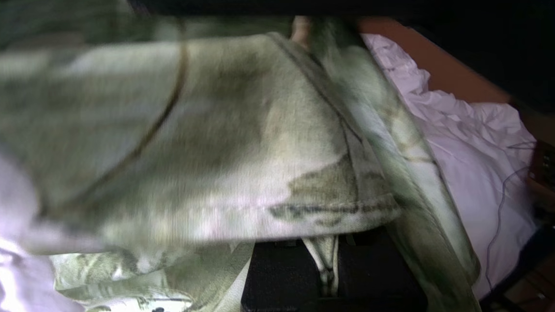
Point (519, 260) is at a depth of 93.7 cm.
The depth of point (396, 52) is 140.7 cm.
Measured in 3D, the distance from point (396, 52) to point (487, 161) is 64.9 cm.
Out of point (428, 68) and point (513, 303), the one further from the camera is point (428, 68).
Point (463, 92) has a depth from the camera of 144.2 cm.
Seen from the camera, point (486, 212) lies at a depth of 87.4 cm.
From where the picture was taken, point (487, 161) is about 100.3 cm away.
